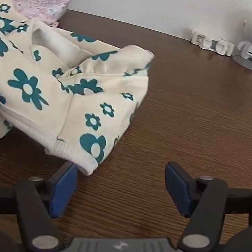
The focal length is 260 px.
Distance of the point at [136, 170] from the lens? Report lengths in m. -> about 0.214 m
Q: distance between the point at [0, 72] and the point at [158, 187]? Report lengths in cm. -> about 14.4 cm
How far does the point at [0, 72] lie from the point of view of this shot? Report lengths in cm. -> about 13.2 cm
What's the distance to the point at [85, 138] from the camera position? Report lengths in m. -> about 0.154 m
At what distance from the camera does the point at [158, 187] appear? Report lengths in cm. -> about 20.3 cm
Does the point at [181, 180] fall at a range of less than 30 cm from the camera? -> yes
